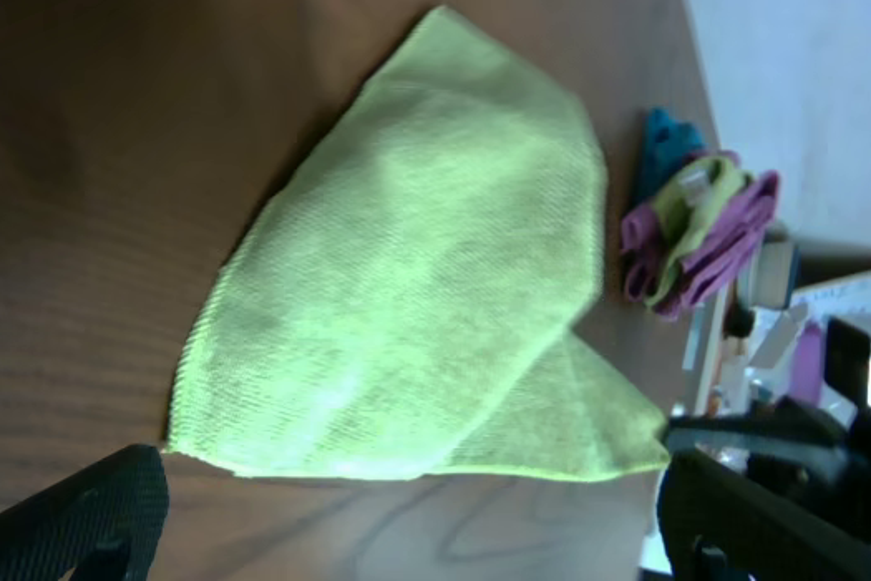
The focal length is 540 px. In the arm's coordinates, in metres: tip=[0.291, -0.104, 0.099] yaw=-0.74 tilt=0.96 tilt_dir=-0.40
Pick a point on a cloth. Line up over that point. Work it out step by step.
Cloth: at (387, 364)
Where the gripper would land: (106, 354)
Gap right in the picture: about 0.093 m
Gap up in the picture: about -0.021 m
Picture right, in the arm's axes = (cos(yaw), sin(yaw)) = (cos(-0.74), sin(-0.74)) = (0.738, -0.674)
Picture up, in the arm's axes = (-sin(yaw), cos(yaw)) = (0.674, 0.738)
Move = gap right * picture right + gap up * picture up = 0.093 * (0.738, -0.674) + (-0.021) * (0.674, 0.738) = (0.054, -0.078) m
Goal = tip + move = (0.291, -0.104) + (0.054, -0.078) = (0.345, -0.182) m
Distance to move = sqrt(0.054^2 + (-0.078)^2) = 0.095 m
Lined up before the move (within 0.02 m)? 0.095 >= 0.02, so no
